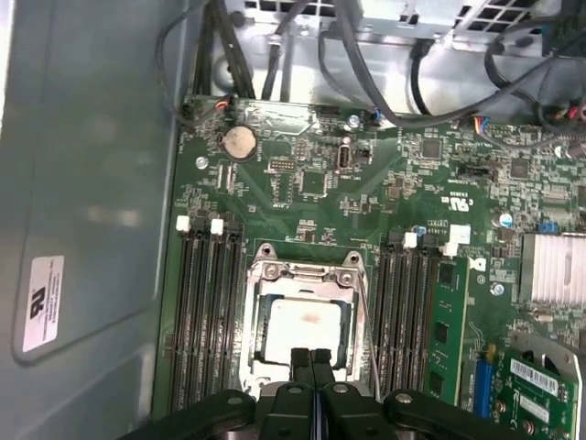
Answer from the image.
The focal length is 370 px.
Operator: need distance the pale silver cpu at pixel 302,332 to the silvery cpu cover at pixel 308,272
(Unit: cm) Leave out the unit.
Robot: 3.6
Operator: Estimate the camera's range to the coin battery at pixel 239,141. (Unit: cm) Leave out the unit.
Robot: 22.7
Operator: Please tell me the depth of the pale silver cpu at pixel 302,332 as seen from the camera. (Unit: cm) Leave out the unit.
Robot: 22.0
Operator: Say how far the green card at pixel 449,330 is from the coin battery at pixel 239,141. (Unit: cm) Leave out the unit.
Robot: 16.7
